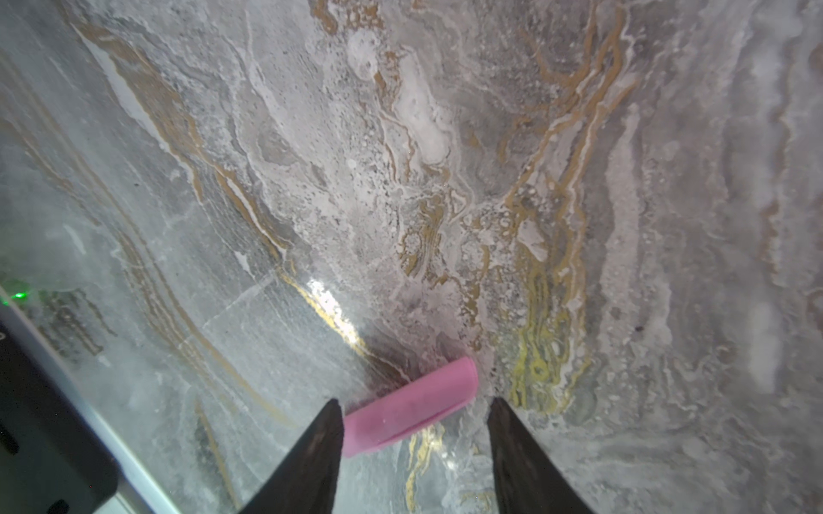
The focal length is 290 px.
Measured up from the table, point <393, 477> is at 0.00 m.
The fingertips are 0.02 m off the table.
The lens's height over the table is 0.11 m.
